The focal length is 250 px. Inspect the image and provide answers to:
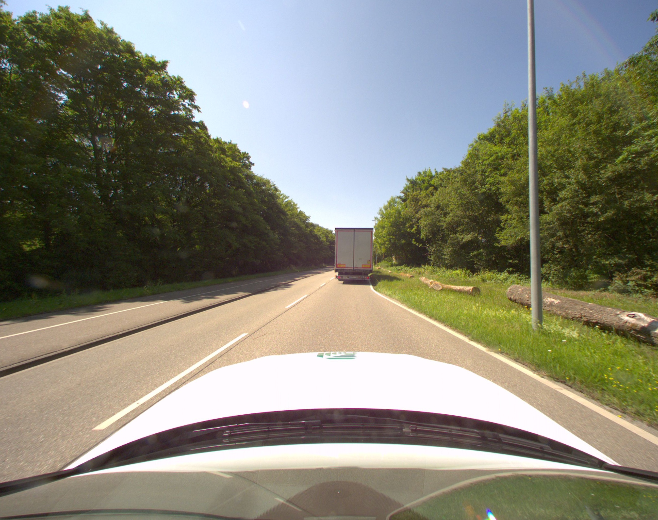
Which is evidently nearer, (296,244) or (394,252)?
(394,252)

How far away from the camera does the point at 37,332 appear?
6.03 metres

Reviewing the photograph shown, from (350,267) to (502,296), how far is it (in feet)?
30.6

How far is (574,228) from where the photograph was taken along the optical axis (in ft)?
36.9

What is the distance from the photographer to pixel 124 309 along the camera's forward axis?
866 centimetres

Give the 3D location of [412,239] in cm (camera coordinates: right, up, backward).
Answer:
(1066, 250, -3329)

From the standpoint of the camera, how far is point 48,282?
13.5 m

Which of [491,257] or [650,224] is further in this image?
[491,257]

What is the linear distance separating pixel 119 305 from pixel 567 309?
13.9 metres

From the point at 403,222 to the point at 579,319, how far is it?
103ft

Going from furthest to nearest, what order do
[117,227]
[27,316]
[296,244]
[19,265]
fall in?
[296,244]
[117,227]
[19,265]
[27,316]

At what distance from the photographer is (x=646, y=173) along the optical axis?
8437mm

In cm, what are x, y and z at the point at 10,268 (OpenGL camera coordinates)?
(-1689, -52, -1286)

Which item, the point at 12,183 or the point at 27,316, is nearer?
the point at 27,316

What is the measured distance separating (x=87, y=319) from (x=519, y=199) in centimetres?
1877

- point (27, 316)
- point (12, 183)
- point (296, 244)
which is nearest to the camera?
point (27, 316)

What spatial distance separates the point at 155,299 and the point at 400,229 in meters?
30.1

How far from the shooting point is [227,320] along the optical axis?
6.90 meters

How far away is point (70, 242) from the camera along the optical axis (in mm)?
14444

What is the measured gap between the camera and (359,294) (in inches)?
440

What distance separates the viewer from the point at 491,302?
287 inches

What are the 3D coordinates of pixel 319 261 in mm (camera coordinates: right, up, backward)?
(-4480, -1011, -78408)

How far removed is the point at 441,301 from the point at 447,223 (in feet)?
49.9
